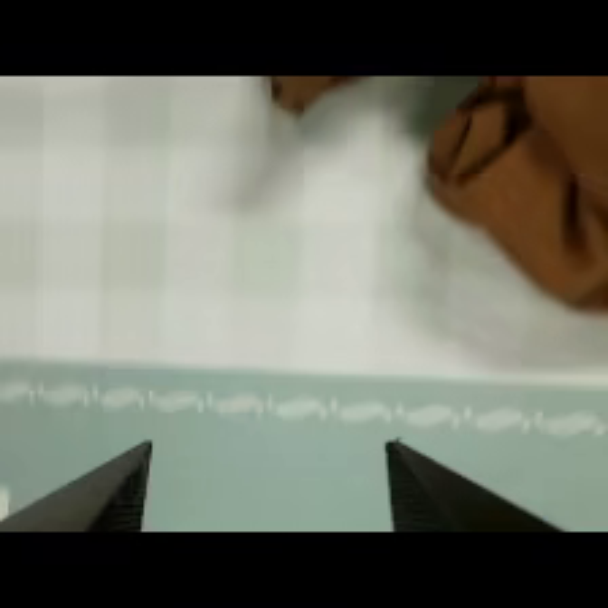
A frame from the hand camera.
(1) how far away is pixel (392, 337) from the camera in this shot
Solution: about 34.5 centimetres
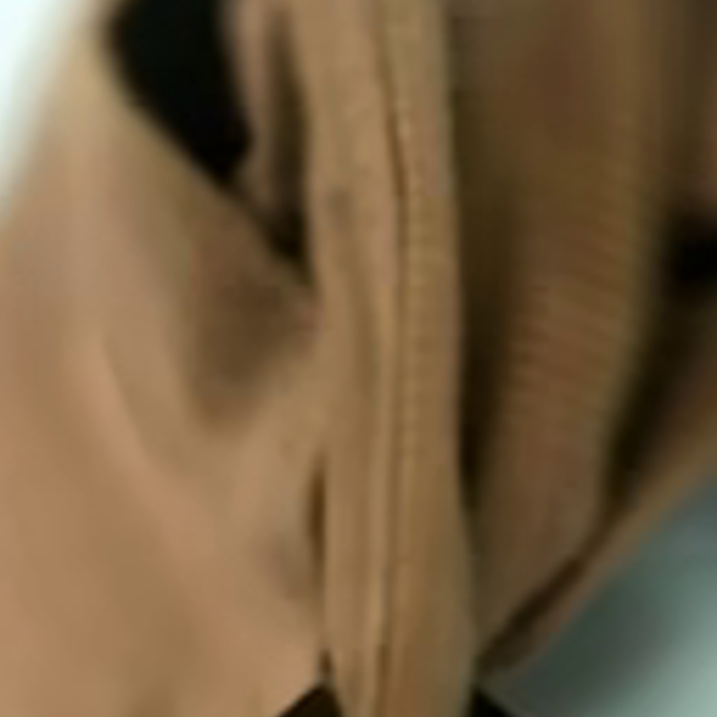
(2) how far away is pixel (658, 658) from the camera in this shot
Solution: about 19.4 centimetres
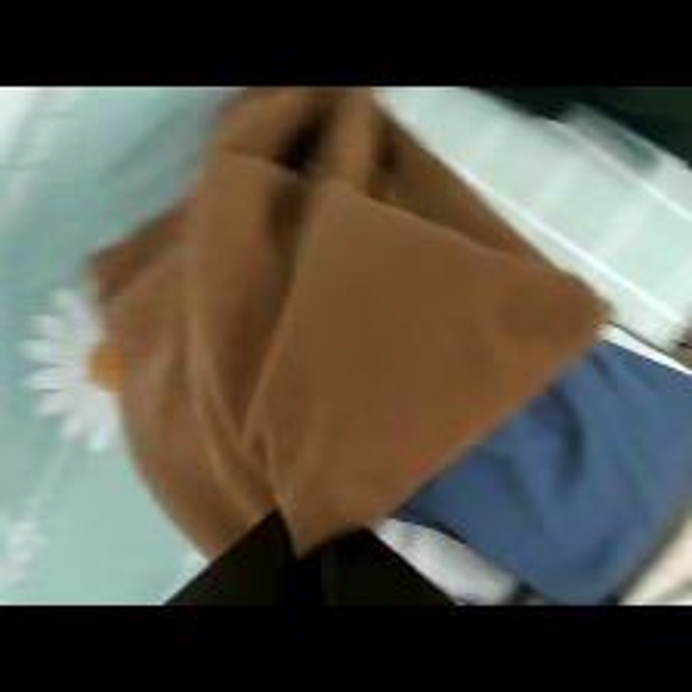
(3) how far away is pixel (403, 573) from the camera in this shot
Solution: about 14.4 centimetres
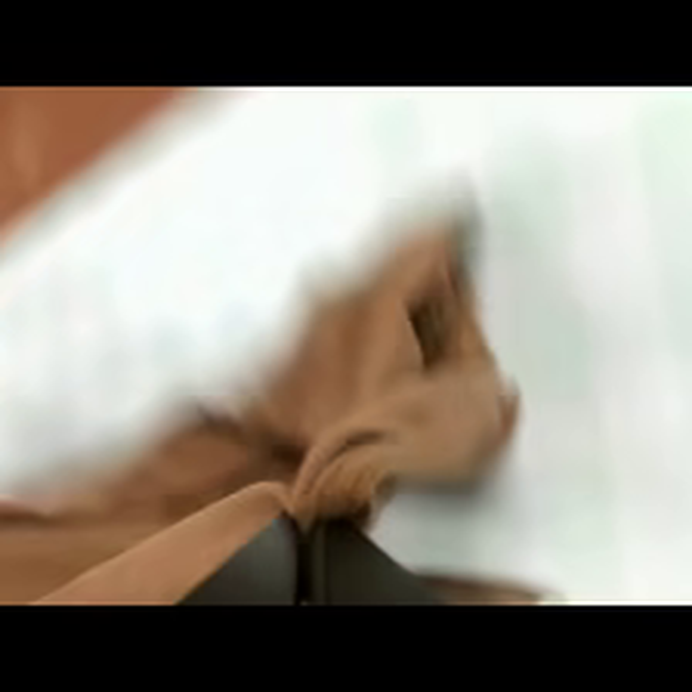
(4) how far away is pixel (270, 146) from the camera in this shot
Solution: about 49.3 centimetres
